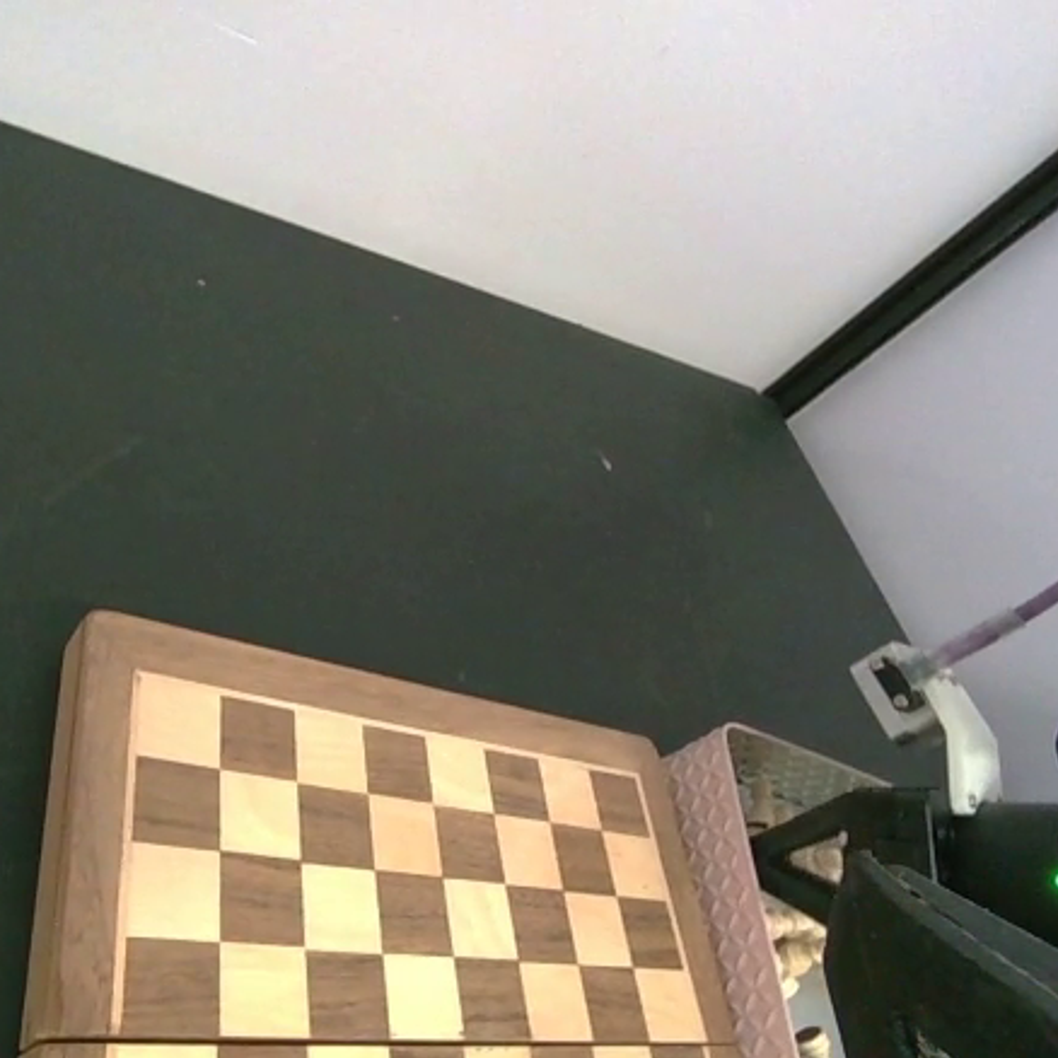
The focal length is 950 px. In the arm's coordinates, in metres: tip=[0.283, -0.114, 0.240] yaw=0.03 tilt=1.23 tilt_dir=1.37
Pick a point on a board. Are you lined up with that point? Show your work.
Board: at (370, 911)
Spot straight below the gripper: below the picture
Gap right in the picture: about 0.120 m
Gap up in the picture: about 0.093 m
Picture right, in the arm's axes = (cos(yaw), sin(yaw)) = (cos(0.03), sin(0.03)) = (1.000, 0.030)
Picture up, in the arm's axes = (-sin(yaw), cos(yaw)) = (-0.030, 1.000)
Move = gap right * picture right + gap up * picture up = 0.120 * (1.000, 0.030) + 0.093 * (-0.030, 1.000) = (0.117, 0.097) m
Goal = tip + move = (0.283, -0.114) + (0.117, 0.097) = (0.400, -0.017) m
Distance to move = sqrt(0.117^2 + 0.097^2) = 0.152 m
Lined up (within 0.02 m)? 0.152 >= 0.02, so no
